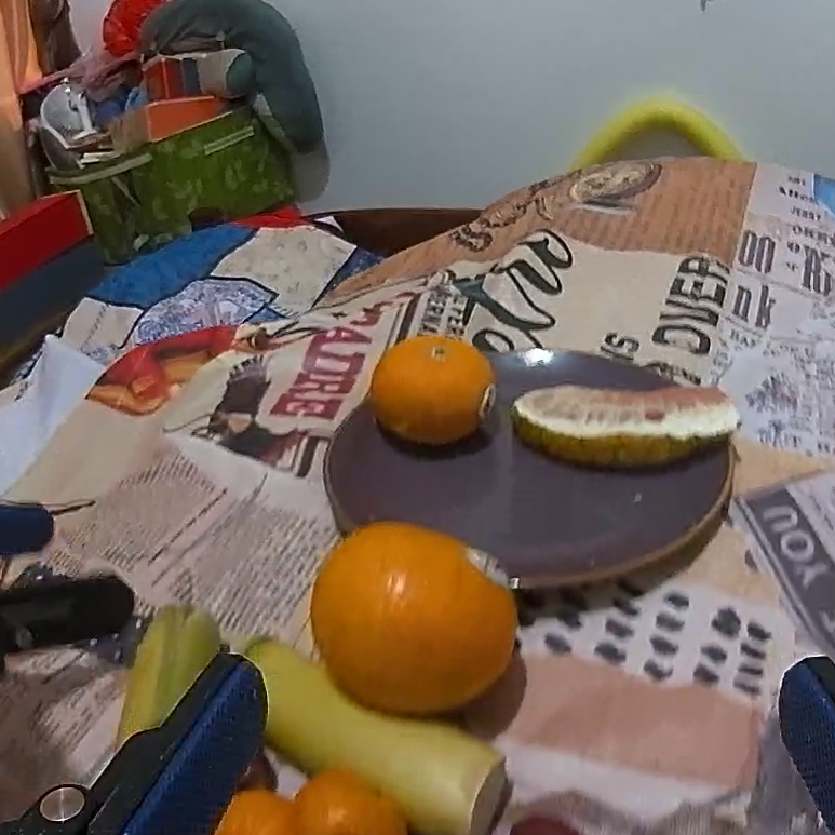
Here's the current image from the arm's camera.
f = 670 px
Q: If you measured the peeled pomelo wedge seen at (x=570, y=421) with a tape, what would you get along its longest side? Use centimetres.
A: At full length, the peeled pomelo wedge seen at (x=570, y=421) measures close to 11.0 cm.
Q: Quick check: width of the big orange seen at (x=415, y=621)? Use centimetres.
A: For the big orange seen at (x=415, y=621), the width is 6.4 cm.
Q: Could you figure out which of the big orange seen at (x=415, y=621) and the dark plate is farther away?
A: Comparing how far the big orange seen at (x=415, y=621) and the dark plate are from the camera, the farther is the dark plate.
